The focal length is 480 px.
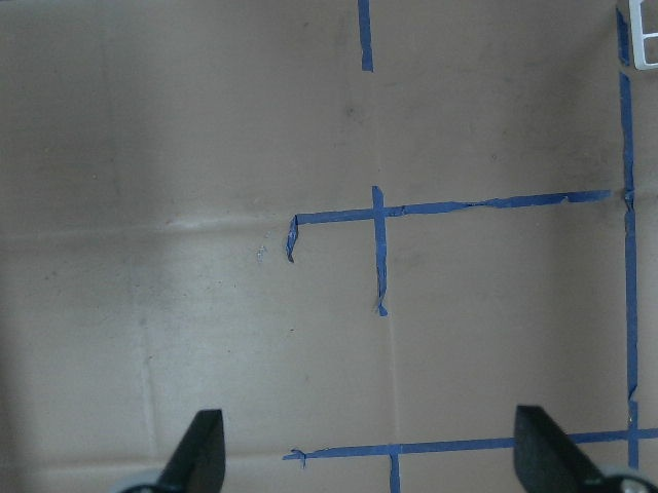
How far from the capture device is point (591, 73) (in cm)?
44.7

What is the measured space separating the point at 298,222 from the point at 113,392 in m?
0.260

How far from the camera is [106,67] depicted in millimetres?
461

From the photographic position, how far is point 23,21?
1.507 ft

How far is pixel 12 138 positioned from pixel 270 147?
0.842 feet

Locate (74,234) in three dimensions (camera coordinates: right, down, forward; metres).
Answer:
(-0.256, -0.012, 0.477)

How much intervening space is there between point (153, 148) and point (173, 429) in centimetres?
28.7

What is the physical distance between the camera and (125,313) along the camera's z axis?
0.483m

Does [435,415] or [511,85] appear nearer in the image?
[511,85]

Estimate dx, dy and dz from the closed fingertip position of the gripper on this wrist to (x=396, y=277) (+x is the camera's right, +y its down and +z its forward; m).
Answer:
(0.052, -0.027, 0.311)

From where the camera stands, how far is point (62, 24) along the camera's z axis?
0.459m

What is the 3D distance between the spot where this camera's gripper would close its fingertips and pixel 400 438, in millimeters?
358

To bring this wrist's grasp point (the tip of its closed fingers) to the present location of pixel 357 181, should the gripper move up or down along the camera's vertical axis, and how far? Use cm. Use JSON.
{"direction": "up", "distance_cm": 12.1}

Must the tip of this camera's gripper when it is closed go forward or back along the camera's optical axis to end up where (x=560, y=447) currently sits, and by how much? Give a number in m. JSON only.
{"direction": "back", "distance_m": 0.041}

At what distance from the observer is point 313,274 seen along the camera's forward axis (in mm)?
473

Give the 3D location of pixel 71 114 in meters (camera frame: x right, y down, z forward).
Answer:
(-0.254, -0.129, 0.466)

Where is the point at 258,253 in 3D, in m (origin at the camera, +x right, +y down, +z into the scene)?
(-0.072, 0.007, 0.473)

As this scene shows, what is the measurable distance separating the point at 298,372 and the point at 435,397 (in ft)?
0.458

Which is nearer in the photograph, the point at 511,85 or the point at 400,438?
the point at 511,85

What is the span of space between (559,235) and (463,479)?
26.4cm

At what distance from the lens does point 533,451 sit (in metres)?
0.132

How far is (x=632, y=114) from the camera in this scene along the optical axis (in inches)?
17.68

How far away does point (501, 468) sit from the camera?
19.08 inches

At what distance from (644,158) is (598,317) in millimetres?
158
